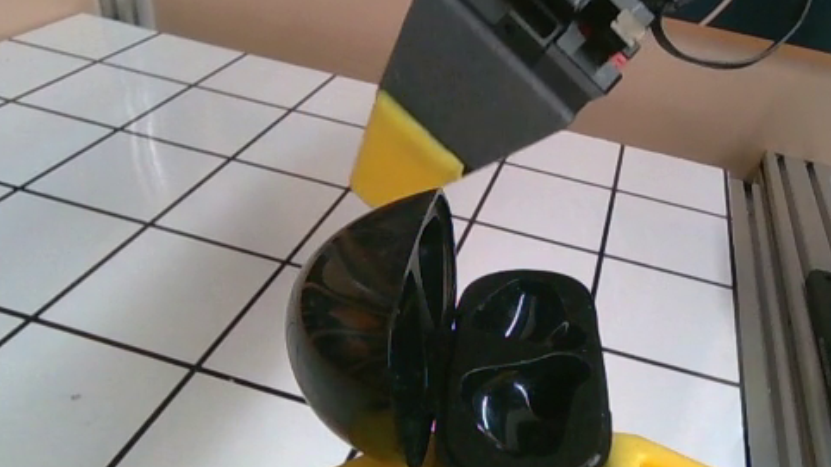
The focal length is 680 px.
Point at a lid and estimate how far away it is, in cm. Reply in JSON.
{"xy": [371, 302], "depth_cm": 7.3}
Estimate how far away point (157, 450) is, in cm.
32.1
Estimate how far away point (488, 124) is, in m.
0.20
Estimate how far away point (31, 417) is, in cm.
32.5
